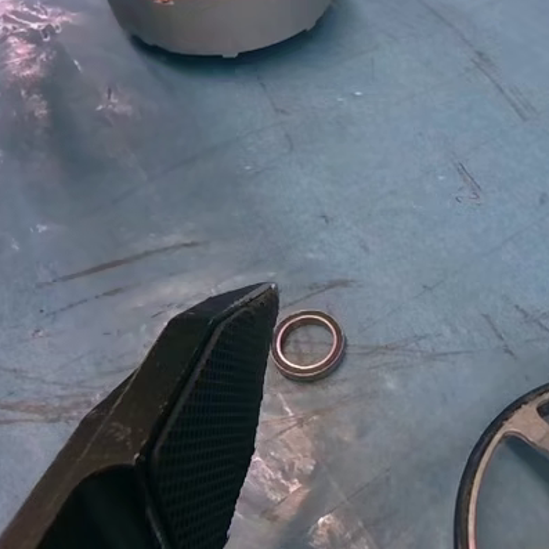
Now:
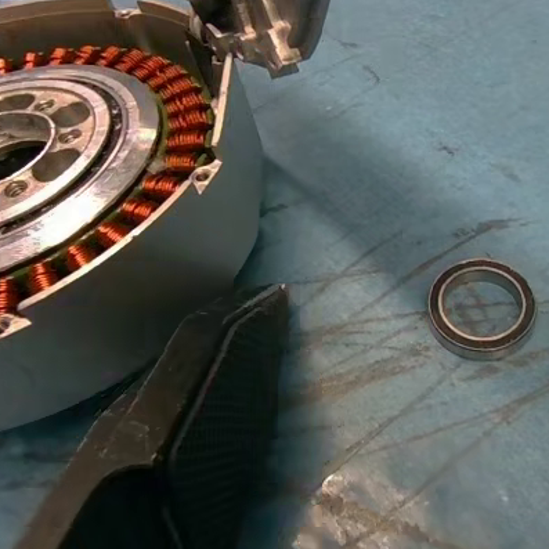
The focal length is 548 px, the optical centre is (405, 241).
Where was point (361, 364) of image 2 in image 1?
hidden
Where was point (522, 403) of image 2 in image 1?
[315, 413]
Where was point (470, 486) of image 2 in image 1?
[266, 460]
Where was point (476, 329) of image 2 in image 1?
[302, 359]
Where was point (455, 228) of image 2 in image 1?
[311, 282]
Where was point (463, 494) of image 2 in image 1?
[261, 465]
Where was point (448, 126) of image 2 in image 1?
[332, 198]
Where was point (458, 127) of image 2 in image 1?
[339, 200]
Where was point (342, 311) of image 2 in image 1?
hidden
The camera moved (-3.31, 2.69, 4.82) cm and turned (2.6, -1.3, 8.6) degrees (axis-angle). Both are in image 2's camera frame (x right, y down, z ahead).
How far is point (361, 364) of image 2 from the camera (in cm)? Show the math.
Same point in image 1: hidden, so can't triangulate
Estimated depth ≈ 10.1 cm
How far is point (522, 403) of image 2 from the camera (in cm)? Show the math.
Same point in image 1: (315, 413)
Lens distortion: small
Corrected for the turn = (315, 413) rotated by (-2.6, 1.3, -8.6) degrees = (355, 451)
Disparity in x = 355 - 522 = -167 px
Pixels from centre = 355 - 405 = -50 px
Depth = (focal length * move right - pixels from centre * move ahead) / disparity = (548 * (-3.31) - (-50) * 4.82) / (-167) = (-1813.88 - (-241)) / (-167) = -1572.88 / (-167) = 9.4 cm
